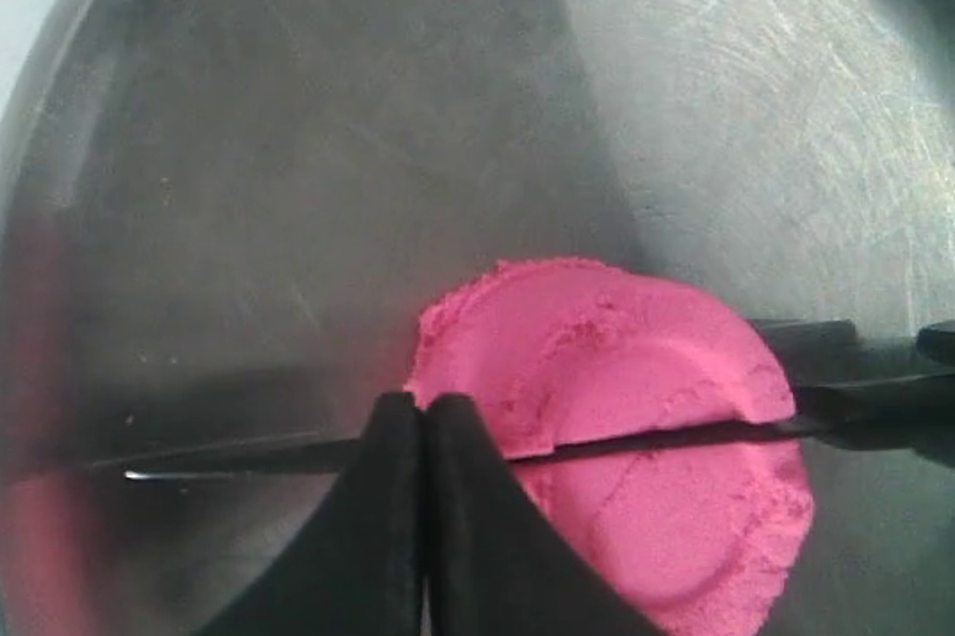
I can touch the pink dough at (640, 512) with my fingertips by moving 3.3 cm to the right, 1.8 cm down and 1.2 cm forward.
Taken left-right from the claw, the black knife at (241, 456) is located 3.0 cm to the left.
